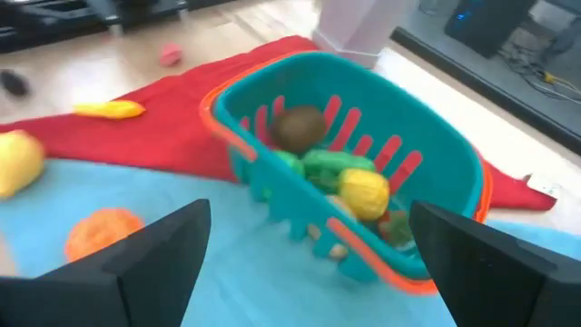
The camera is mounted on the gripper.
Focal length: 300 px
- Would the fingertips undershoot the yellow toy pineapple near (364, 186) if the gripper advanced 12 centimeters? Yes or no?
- yes
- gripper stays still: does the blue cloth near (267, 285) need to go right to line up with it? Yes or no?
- yes
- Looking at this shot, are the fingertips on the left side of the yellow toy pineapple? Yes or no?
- yes
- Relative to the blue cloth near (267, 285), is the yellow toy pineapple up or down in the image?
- up
